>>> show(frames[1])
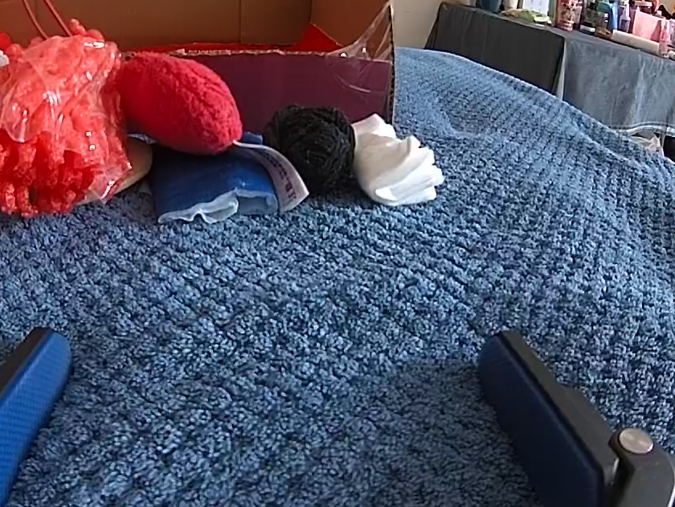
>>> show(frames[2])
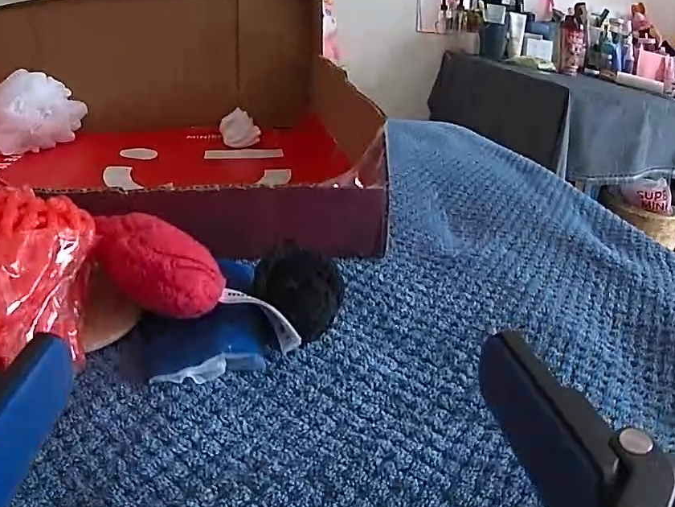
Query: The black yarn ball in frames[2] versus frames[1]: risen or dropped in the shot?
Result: Dropped
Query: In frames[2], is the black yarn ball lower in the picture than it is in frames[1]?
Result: Yes
